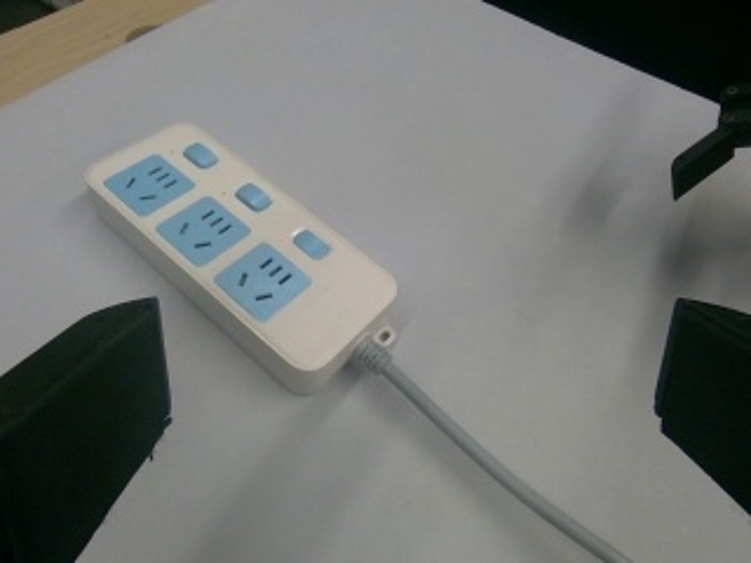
How much jaw opening does the power strip located at <275, 275> require?
7.4 centimeters
How far off is the small blue switch located at <310, 242> from whoever took this picture?
25.9 centimeters
